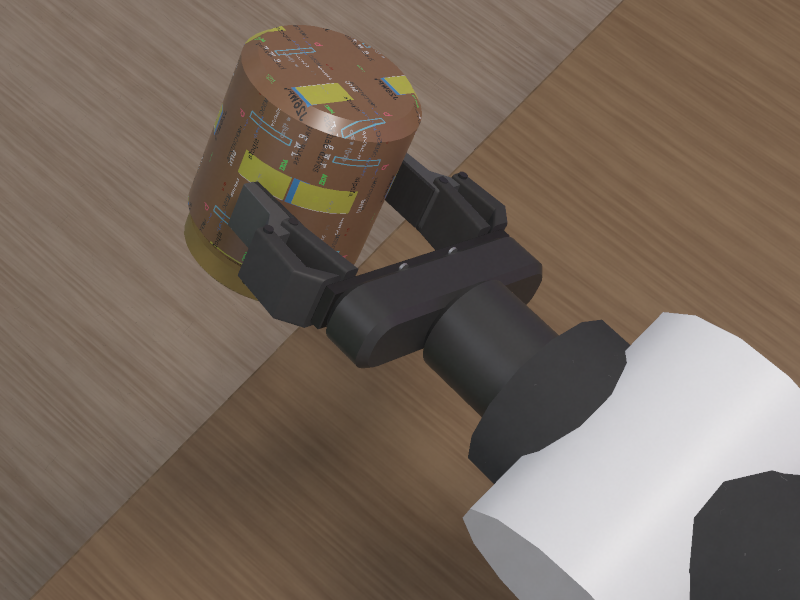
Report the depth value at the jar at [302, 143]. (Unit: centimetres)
Somewhere near 72.0 centimetres.
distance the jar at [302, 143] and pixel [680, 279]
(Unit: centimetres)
About 34.1 centimetres, straight-line.
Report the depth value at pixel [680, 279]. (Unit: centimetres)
Maybe 98.3 centimetres.
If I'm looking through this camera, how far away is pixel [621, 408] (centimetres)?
Close to 65.4 centimetres.
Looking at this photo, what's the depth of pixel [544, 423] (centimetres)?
It's 66.6 centimetres away.
